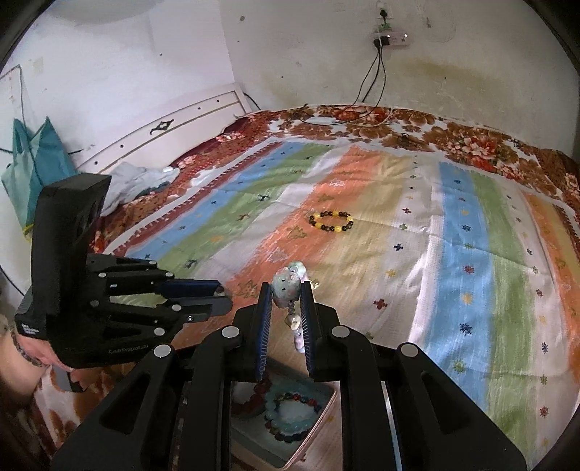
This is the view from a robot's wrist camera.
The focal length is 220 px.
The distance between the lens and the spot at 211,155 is 34.6 in.
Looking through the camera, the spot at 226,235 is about 17.9 in away.
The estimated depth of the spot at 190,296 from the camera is 6.7 in.
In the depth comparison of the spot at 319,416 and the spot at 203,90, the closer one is the spot at 319,416.
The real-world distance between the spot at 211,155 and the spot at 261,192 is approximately 18.4 in.
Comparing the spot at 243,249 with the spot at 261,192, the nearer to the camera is the spot at 243,249.
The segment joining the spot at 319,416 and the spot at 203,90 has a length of 56.9 in.
